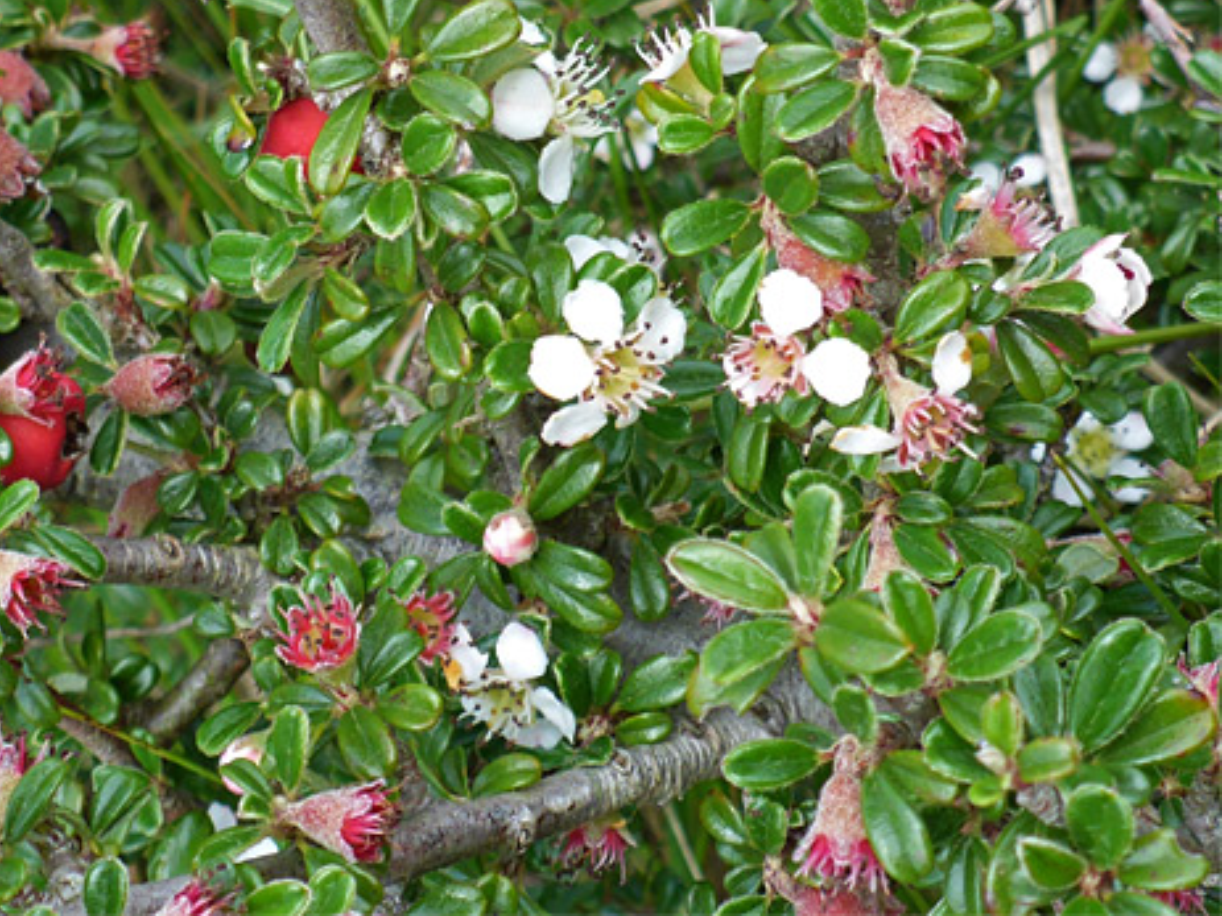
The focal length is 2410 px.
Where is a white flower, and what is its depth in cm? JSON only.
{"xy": [605, 360], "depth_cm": 15.3}
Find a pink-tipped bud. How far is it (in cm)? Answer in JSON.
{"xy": [344, 819], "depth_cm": 14.4}
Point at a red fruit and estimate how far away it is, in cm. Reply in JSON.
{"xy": [43, 436], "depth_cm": 16.7}
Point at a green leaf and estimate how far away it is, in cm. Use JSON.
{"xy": [1115, 679], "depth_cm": 13.3}
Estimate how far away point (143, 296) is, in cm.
17.3
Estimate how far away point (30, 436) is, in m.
0.166
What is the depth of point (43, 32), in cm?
20.0
